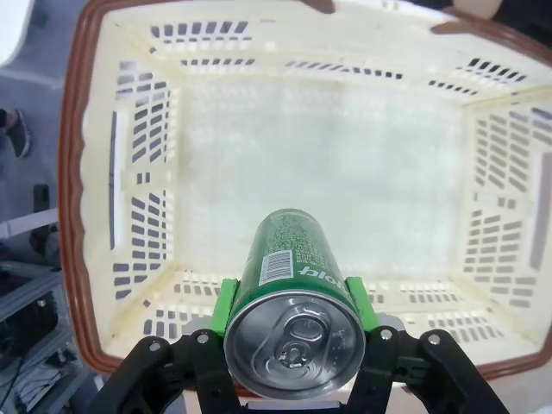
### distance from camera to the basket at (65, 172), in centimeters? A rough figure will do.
15 centimeters

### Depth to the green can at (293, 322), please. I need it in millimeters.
104 millimeters

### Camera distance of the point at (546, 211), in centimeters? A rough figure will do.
20 centimeters

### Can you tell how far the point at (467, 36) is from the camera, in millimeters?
153 millimeters

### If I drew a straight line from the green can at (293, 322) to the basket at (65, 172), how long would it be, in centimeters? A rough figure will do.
15 centimeters

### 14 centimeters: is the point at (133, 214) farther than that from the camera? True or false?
True

